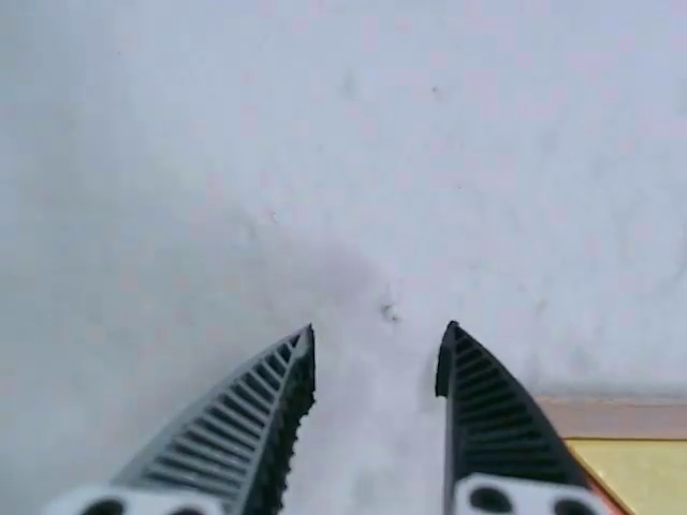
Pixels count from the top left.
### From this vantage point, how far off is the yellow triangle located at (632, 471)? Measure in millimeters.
149 mm.

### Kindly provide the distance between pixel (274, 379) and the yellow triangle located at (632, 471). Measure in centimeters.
11.9 cm.

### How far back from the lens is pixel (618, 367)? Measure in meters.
0.152 m.

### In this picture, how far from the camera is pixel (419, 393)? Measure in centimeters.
15.0 cm.

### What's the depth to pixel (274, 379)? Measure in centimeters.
10.7 cm.

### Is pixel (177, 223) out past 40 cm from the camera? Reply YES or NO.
NO.

